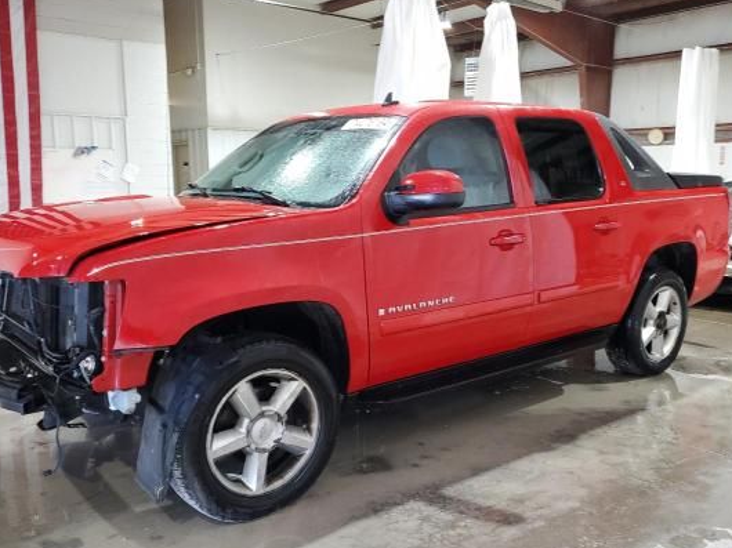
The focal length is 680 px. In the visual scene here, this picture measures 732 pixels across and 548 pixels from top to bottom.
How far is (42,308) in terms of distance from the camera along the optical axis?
268 cm

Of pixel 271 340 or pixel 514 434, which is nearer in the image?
pixel 271 340

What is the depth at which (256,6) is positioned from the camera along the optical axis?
14058 mm

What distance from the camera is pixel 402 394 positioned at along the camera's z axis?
127 inches

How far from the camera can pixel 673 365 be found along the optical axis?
203 inches

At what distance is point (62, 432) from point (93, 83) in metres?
7.84

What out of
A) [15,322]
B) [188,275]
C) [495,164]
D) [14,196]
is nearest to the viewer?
[188,275]

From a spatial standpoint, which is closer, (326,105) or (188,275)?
(188,275)

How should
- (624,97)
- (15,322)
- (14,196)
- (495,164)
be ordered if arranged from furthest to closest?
(624,97)
(14,196)
(495,164)
(15,322)

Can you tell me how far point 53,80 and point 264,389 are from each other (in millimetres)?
8712

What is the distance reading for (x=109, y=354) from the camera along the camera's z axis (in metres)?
2.37

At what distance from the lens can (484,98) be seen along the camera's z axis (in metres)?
7.25

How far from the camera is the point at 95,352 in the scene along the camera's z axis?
2437 millimetres

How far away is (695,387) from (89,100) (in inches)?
360

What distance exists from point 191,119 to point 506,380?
36.7 feet

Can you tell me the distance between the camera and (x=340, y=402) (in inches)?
121

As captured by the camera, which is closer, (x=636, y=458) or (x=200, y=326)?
(x=200, y=326)

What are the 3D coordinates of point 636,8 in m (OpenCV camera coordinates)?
(5.38, -5.28, 13.88)

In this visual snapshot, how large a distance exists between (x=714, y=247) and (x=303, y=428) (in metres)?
3.55

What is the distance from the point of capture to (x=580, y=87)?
1464 cm

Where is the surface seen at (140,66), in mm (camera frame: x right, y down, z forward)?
(-3524, -3228, 10672)

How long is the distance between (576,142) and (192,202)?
7.47ft

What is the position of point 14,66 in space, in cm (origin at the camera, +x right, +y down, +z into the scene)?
(-478, -282, 927)
